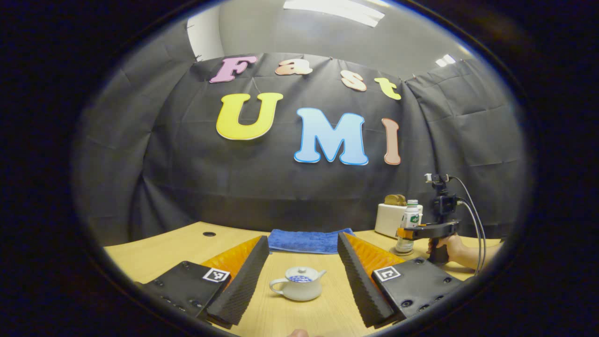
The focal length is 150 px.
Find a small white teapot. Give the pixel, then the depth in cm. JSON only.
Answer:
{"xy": [298, 283], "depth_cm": 19.5}

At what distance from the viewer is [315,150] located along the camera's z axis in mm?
698

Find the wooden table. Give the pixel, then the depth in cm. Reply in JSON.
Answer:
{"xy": [187, 248], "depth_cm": 33.0}

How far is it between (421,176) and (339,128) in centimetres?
61.4

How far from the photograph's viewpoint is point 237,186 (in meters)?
0.649

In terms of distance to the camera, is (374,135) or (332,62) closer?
(374,135)

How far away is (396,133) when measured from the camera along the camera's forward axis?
2.510 feet

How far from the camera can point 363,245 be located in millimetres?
109

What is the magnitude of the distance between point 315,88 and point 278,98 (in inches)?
9.61

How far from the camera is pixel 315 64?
81.4cm

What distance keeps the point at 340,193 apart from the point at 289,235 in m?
0.314

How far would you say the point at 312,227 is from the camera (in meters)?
0.649

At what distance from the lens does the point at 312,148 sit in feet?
2.281

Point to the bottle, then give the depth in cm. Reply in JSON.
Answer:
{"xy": [411, 219], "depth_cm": 35.5}

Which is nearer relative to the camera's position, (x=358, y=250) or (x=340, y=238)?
(x=358, y=250)

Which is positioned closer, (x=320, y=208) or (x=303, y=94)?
(x=320, y=208)

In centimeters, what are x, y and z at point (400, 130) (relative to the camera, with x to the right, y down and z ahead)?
(66.2, -31.6, 77.7)

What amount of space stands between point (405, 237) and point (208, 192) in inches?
33.26

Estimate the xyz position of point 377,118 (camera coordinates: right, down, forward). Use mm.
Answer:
(479, -383, 766)

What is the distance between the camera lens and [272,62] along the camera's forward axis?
0.800m
